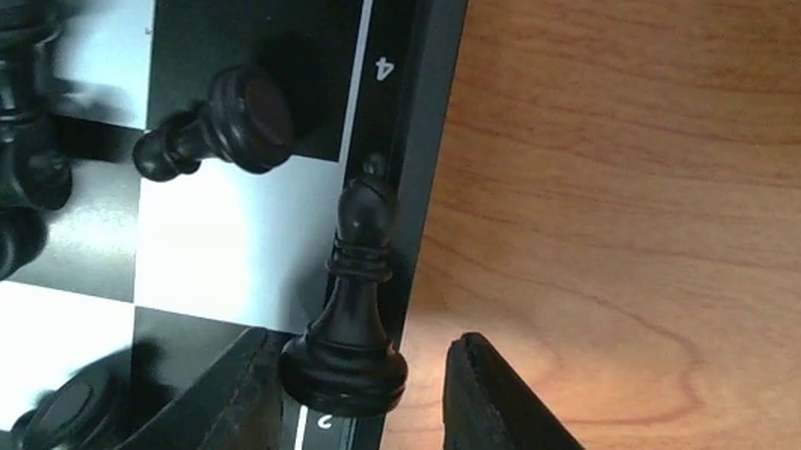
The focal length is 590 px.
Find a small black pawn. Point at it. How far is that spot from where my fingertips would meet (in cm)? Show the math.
Where the fingertips would meet: at (370, 355), depth ≈ 9.6 cm
Small black pawn: at (239, 126), depth ≈ 7.9 cm
Ahead = object depth - fingertip depth = 7.9 - 9.6 = -1.7 cm
Right of the fingertips ≈ -1.8 cm
Down from the fingertips ≈ -3.6 cm
Total distance = sqrt(ahead^2 + right^2 + down^2) = sqrt((-1.7)^2 + (-1.8)^2 + (-3.6)^2) = 4.4 cm
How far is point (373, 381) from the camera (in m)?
0.088
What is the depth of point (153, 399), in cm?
10.7
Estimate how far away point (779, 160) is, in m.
0.105
